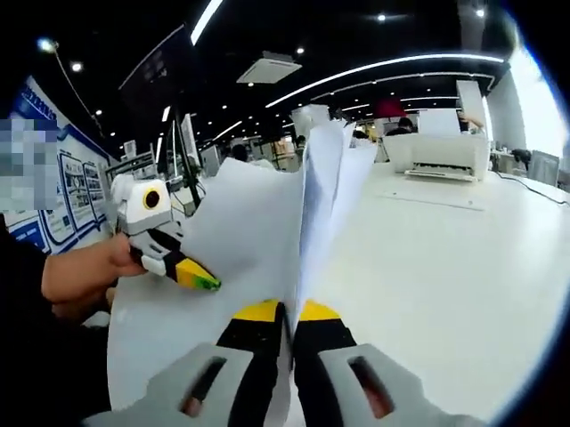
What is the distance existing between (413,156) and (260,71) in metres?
3.178

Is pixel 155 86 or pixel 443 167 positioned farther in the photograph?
pixel 155 86

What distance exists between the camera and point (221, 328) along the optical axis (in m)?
0.145

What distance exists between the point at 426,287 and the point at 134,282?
411mm

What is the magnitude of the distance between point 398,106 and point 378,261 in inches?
119.87

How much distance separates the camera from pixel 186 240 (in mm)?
185

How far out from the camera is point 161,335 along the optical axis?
13.2 centimetres

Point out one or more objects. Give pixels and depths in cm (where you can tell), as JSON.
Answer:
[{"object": "white printer", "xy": [438, 156], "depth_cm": 46.8}, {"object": "thin dark cable", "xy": [530, 189]}]

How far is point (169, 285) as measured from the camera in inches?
8.75

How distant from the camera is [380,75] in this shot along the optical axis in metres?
3.272

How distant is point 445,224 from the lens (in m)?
0.217

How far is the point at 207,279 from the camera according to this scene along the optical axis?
169 mm

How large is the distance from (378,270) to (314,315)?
0.123m

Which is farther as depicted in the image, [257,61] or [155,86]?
[257,61]

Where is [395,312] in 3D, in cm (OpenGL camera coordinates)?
(9.3, -8.1, -12.2)

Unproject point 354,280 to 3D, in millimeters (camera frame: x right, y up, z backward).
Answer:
(72, -66, -176)

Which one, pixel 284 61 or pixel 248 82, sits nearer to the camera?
pixel 284 61

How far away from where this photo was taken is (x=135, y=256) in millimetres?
179
